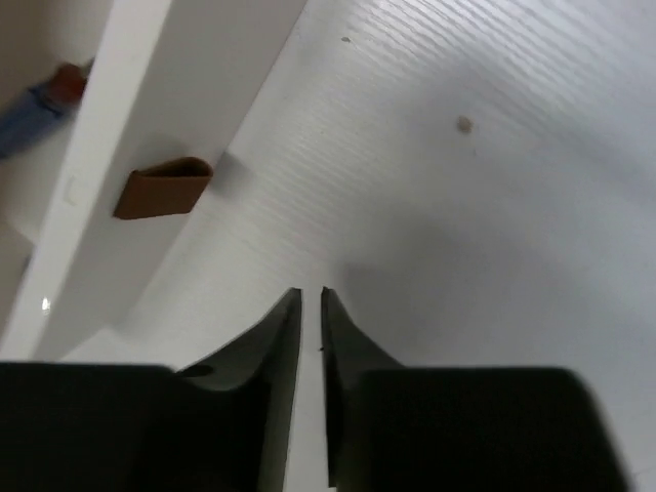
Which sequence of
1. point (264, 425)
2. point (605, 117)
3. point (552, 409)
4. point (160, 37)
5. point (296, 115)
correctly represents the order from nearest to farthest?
point (552, 409)
point (264, 425)
point (160, 37)
point (605, 117)
point (296, 115)

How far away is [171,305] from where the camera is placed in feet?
0.759

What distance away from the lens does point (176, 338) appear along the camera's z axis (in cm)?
24.2

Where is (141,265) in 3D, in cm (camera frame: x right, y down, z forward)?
(-9.3, 0.7, 19.9)

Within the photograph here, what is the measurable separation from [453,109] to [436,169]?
0.023m

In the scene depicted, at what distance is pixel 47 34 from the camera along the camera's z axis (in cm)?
18.2

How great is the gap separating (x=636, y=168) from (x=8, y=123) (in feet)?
0.859

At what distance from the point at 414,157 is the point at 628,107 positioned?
0.073 metres

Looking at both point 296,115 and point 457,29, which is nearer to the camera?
point 457,29

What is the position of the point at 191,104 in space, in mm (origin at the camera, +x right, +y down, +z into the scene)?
(-44, -48, 128)

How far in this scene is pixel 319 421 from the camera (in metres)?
0.236

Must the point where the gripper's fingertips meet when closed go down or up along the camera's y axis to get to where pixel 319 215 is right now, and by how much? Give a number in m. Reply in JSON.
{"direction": "up", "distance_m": 0.033}

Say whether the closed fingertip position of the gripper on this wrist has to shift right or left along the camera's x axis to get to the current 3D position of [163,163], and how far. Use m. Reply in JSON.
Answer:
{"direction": "left", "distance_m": 0.052}

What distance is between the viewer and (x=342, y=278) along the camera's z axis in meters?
0.192

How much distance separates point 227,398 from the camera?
0.045m

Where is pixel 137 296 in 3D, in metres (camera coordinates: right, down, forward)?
(-0.111, 0.026, 0.233)

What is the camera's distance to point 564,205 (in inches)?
6.00

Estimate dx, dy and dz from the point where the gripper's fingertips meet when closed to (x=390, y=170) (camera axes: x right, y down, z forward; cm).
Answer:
(3.2, -5.0, 1.6)

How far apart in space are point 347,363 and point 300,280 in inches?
4.76

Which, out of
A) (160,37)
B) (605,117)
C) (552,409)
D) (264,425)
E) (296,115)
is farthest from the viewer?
(296,115)

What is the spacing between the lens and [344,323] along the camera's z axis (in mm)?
108

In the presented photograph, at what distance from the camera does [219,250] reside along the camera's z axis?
8.09 inches

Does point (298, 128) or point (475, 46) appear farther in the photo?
point (298, 128)

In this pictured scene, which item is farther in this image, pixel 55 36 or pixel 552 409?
pixel 55 36

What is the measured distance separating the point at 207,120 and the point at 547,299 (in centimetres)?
15.5

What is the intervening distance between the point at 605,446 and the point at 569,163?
14.2 centimetres

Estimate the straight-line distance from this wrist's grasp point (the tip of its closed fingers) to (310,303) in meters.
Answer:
0.055
